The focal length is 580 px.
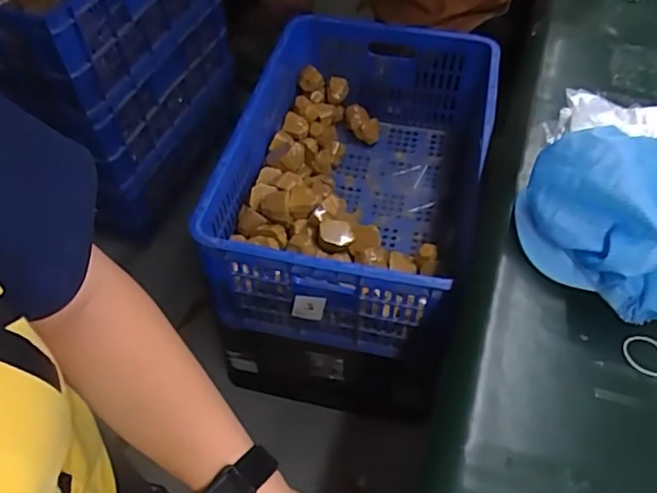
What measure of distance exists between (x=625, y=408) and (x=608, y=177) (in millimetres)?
235

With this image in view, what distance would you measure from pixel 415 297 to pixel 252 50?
1290 mm

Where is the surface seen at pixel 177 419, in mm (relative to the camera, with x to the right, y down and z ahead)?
(-96, 110, 369)

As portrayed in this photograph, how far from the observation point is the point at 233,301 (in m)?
0.946

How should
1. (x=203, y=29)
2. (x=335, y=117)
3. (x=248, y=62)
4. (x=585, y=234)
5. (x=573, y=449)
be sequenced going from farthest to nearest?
(x=248, y=62), (x=203, y=29), (x=335, y=117), (x=585, y=234), (x=573, y=449)

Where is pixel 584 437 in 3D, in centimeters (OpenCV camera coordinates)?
(24.6, 18.4, 55.0)

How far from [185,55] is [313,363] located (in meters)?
0.810

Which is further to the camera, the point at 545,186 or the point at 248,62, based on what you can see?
the point at 248,62

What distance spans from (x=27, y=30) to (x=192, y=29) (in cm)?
44.1

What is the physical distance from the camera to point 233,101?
1.634 metres

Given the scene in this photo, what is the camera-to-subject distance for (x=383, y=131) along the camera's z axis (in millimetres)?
1263

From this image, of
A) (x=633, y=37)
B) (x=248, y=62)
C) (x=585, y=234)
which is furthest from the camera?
(x=248, y=62)

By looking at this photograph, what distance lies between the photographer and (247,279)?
0.887 metres

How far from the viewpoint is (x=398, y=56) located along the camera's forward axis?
114.6 cm

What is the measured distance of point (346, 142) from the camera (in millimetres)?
1215

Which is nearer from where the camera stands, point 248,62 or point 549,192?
point 549,192

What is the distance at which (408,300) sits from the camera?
843 mm

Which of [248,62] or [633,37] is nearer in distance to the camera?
[633,37]

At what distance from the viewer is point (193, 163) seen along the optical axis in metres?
1.524

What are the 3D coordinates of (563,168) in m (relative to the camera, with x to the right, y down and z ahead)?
(0.257, -0.085, 0.630)

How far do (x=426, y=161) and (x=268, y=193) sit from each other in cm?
38.4

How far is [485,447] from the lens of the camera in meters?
0.549

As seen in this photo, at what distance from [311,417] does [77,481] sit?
0.932 metres
